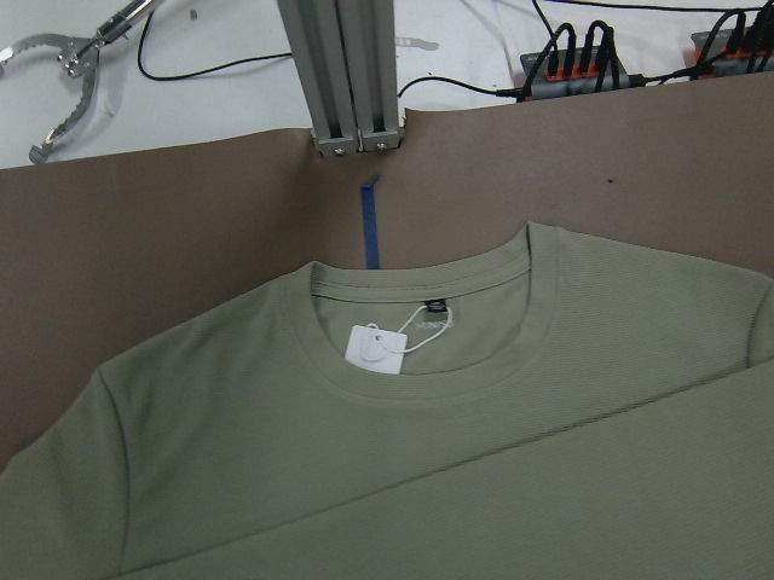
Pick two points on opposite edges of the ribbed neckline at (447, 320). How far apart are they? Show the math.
Actual size ≈ 18.7 cm
Edges: (298, 347), (555, 301)
Size in the image = √((555 - 298)² + (347 - 301)²) = 261 px
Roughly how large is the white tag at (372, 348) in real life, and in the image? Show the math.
Actual size ≈ 4.0 cm
Edges: (349, 343), (403, 355)
Size in the image = √((403 - 349)² + (355 - 343)²) = 55 px
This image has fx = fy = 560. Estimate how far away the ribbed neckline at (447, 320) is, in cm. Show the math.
Depth = focal length · actual size / size in the image = 560 · 18.7 / 261 = 40.1 cm
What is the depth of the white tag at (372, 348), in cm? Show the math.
Depth = focal length · actual size / size in the image = 560 · 4.0 / 55 = 40.7 cm
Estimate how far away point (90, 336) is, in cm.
41.4
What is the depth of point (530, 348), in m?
0.393
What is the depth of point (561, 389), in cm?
38.4
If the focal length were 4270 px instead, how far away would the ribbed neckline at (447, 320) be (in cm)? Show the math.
Depth = focal length · actual size / size in the image = 4270 · 18.7 / 261 = 305.9 cm
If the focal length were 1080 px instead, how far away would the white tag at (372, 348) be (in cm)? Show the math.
Depth = focal length · actual size / size in the image = 1080 · 4.0 / 55 = 78.5 cm
